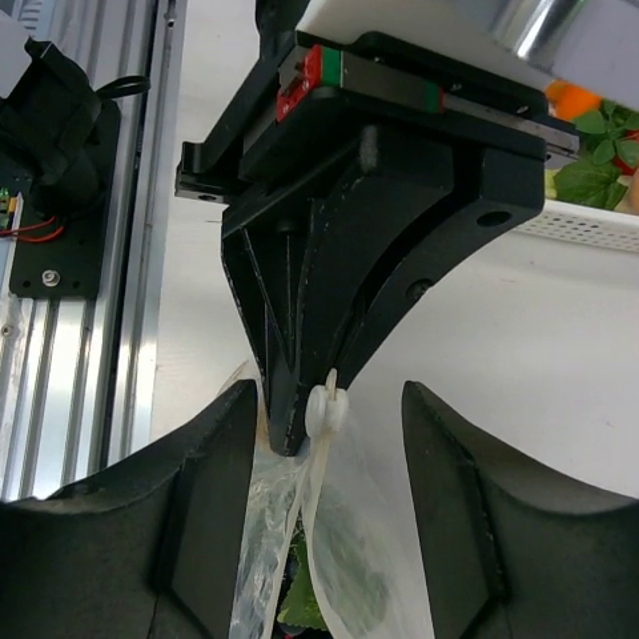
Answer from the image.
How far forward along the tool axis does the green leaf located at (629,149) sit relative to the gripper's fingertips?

About 13.3 inches along the axis.

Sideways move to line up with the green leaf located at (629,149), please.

Roughly 10.6 inches right for the green leaf located at (629,149).

